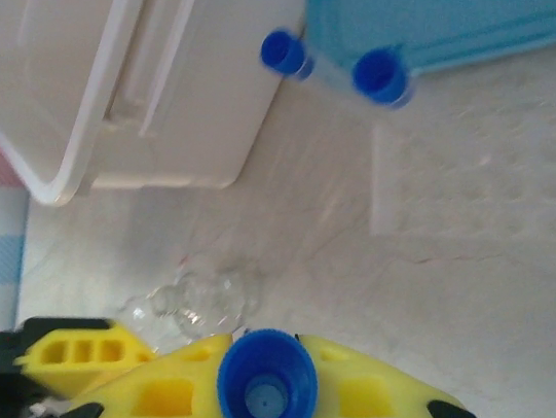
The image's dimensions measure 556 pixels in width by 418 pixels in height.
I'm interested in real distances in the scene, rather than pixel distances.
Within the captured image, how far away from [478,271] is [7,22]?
50.7 cm

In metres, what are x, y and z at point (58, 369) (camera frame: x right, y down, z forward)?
(-0.093, 0.068, 0.166)

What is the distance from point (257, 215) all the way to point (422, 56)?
0.182 meters

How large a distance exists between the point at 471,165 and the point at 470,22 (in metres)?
0.092

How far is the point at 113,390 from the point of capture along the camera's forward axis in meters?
0.065

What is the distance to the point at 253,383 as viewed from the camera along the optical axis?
0.241ft

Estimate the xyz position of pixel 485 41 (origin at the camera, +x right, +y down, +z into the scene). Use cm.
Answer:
(12.9, -10.4, 25.6)

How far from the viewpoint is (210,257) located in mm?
397

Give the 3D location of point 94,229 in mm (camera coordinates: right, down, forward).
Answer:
(-250, 27, 535)

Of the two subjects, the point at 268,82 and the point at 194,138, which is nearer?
the point at 194,138

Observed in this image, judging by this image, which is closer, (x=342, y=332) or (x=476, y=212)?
(x=476, y=212)

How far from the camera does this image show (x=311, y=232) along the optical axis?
329 millimetres

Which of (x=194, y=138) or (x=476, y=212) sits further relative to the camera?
(x=194, y=138)

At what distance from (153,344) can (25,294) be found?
363mm

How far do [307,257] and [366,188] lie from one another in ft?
0.241

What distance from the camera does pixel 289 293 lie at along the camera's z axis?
33.8 cm

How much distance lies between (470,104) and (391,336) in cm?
16.3

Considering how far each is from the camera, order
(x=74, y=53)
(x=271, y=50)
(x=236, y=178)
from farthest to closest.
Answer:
1. (x=74, y=53)
2. (x=236, y=178)
3. (x=271, y=50)

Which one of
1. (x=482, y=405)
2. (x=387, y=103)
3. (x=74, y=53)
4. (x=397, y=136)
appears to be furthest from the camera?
(x=74, y=53)

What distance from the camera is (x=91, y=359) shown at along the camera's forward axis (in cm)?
17.8

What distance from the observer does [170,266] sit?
1.419ft

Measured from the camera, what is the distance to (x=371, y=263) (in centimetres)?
29.7

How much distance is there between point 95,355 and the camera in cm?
17.7
